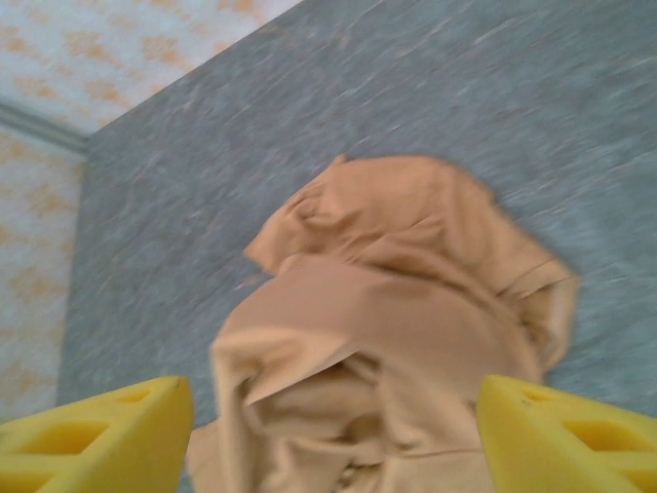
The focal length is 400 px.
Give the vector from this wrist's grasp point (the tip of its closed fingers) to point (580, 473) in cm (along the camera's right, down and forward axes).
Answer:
(3.5, -0.2, -3.7)

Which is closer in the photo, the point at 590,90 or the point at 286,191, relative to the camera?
the point at 590,90

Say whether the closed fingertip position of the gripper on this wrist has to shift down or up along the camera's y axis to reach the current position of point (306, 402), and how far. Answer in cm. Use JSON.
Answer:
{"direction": "down", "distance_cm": 6.4}

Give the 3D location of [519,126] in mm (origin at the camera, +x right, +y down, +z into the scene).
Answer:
(136, -85, 290)

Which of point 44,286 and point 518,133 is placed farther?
point 44,286

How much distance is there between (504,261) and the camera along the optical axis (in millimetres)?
276

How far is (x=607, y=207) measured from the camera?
250 mm

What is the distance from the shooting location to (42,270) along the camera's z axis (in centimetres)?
62.7

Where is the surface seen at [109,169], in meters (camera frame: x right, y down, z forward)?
(-0.344, -0.113, 0.614)

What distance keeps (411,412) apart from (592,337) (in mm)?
119

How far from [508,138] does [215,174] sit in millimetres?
321

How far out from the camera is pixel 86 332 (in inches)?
21.79

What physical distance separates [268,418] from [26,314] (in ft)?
1.816

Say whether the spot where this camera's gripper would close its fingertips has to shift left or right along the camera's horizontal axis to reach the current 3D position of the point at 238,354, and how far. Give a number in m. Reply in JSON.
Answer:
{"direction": "left", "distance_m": 0.052}

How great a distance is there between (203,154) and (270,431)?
354mm

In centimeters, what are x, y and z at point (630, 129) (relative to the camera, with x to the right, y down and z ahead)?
(18.9, -7.2, 25.2)

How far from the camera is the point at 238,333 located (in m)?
0.220

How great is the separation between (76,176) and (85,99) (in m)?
0.149

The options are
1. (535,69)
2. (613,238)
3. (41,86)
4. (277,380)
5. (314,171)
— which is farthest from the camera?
(41,86)

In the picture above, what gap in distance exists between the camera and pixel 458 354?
0.227 meters

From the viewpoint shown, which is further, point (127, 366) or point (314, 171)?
point (127, 366)

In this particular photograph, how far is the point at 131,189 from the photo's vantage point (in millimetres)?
565

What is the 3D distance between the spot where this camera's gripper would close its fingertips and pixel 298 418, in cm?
17.5

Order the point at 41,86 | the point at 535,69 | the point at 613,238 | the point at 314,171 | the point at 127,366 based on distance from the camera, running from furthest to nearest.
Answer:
1. the point at 41,86
2. the point at 127,366
3. the point at 314,171
4. the point at 535,69
5. the point at 613,238

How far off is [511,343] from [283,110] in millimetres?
318

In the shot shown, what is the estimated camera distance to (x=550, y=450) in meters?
0.064

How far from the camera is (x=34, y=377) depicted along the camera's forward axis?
1.934ft
